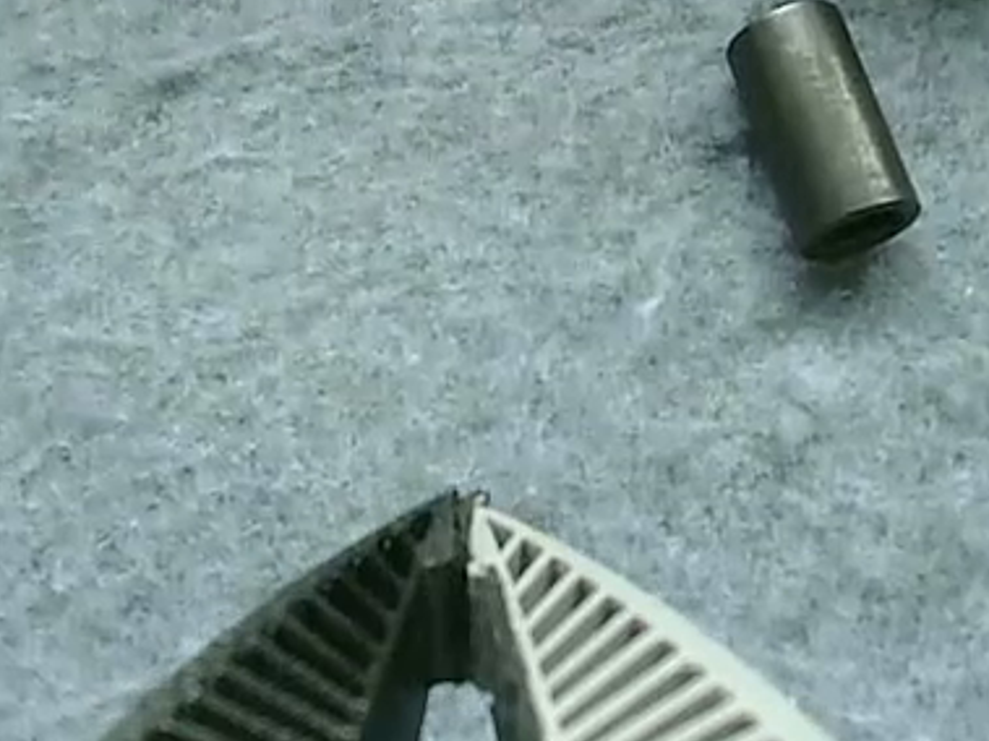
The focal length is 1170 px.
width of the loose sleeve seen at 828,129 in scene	0.018m
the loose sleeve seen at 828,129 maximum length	0.037m
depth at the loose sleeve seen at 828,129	0.164m
